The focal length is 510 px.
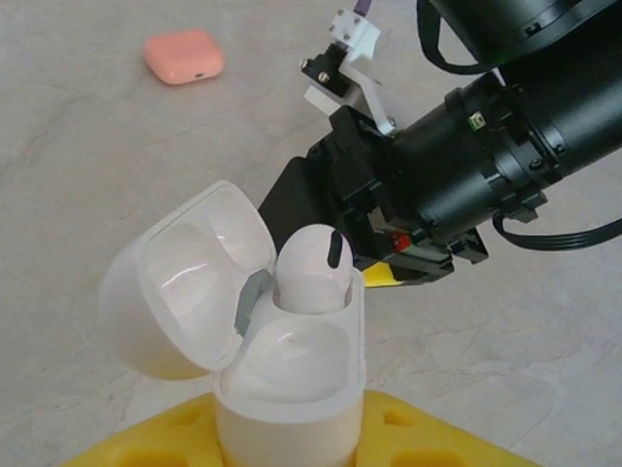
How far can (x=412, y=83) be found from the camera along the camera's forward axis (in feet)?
1.686

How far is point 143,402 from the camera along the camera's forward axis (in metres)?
0.256

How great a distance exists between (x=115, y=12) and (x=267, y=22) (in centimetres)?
13.9

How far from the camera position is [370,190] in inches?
8.45

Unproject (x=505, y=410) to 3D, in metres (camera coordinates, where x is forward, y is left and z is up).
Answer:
(0.336, -0.125, -0.114)

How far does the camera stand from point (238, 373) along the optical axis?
0.069 m

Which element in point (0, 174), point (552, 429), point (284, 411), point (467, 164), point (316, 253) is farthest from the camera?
point (552, 429)

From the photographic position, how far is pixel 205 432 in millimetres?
71

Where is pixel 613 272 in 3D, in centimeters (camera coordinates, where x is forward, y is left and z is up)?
(45.9, -26.5, -3.4)

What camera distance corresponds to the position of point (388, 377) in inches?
12.50

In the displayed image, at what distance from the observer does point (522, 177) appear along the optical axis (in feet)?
0.691

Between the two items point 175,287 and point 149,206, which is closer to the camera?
point 175,287

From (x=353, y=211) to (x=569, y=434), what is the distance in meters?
0.238

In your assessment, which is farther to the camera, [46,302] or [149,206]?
[149,206]

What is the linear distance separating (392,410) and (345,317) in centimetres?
1.6

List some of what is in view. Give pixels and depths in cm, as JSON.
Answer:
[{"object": "white charging case", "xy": [289, 402], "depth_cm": 6.5}]

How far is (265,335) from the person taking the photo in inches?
3.02

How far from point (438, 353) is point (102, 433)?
210 mm
